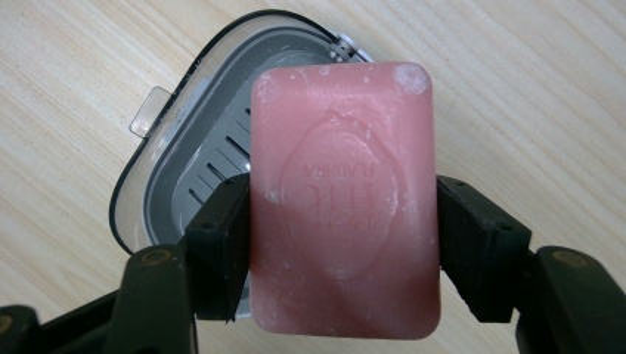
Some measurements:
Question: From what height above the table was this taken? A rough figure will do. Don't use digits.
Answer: eighteen centimetres

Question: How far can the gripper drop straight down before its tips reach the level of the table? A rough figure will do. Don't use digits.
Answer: seven centimetres

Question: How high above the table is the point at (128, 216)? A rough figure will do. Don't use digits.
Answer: zero centimetres

